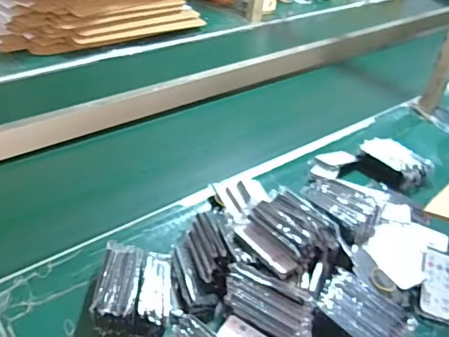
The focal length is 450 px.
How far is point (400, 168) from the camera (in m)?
0.77
